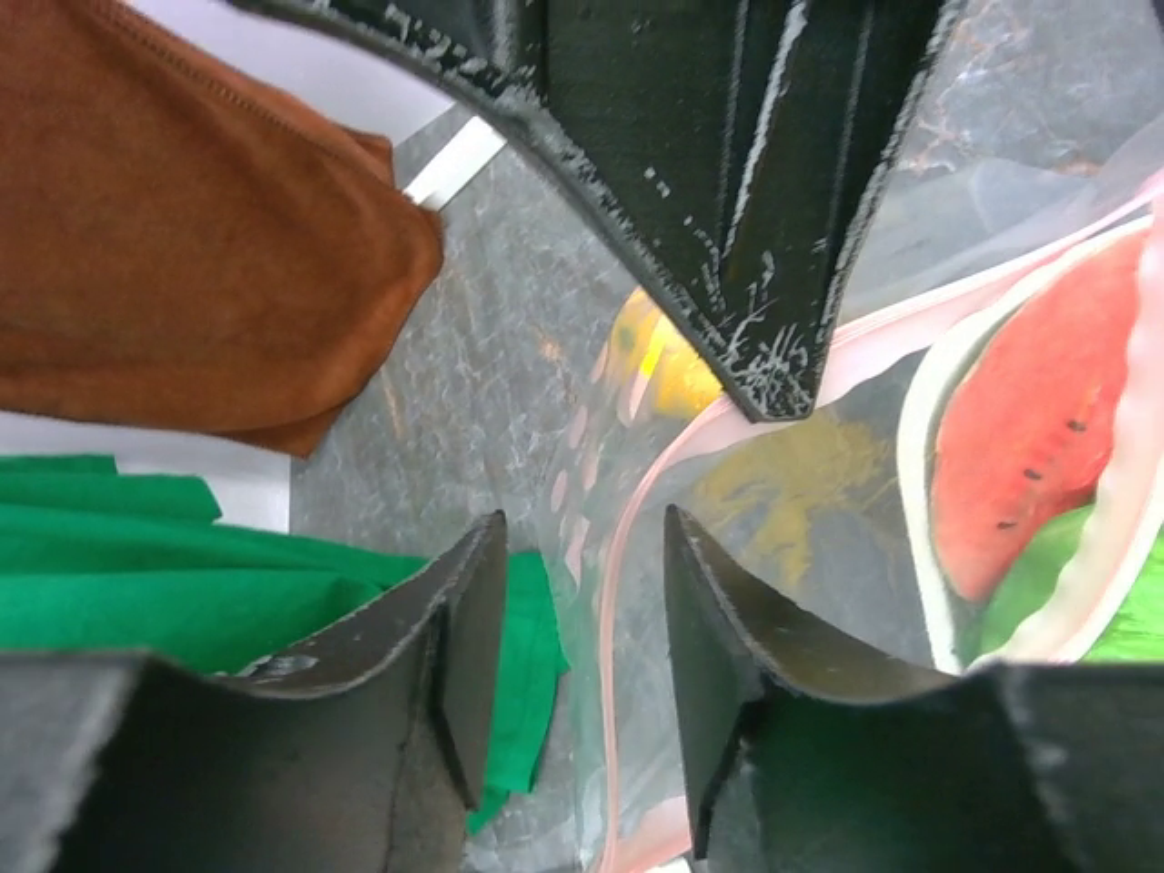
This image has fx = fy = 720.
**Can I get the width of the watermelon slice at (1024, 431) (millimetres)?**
53 millimetres

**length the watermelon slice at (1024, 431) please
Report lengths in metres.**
0.109 metres

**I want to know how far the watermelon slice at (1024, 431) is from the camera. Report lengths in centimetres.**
24.0 centimetres

